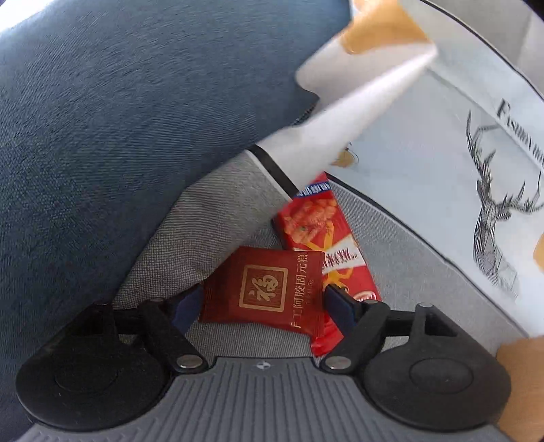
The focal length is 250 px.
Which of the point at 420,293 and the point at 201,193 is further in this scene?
the point at 420,293

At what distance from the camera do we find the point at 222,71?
3.66 inches

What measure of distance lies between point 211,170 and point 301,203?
0.097 m

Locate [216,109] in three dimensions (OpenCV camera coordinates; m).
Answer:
(-0.021, -0.050, 0.098)

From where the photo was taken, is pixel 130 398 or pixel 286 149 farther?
pixel 286 149

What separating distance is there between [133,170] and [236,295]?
9.8 centimetres

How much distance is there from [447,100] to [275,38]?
255 mm

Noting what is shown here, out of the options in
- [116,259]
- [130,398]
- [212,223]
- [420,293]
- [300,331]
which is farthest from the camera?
[420,293]

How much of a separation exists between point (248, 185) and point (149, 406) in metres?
0.090

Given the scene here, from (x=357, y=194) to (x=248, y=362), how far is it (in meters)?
0.189

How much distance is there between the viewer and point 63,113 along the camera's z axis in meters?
0.050

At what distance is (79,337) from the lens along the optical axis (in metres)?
0.060

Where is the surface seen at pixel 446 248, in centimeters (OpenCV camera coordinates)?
(18.4, 2.1, 20.7)

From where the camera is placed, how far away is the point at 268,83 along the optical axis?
0.390ft

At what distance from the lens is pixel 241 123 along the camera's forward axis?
4.53 inches

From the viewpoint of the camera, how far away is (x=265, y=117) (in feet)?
0.419

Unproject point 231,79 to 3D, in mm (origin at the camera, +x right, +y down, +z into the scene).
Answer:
(-15, -66, 99)

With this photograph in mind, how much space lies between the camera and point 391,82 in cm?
9.8

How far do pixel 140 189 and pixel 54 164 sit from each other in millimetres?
36

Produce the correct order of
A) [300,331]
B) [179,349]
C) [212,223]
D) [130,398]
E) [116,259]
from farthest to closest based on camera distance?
[300,331], [212,223], [116,259], [179,349], [130,398]

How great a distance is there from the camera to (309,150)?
0.105m

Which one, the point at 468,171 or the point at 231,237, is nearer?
the point at 231,237

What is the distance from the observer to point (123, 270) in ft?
0.327
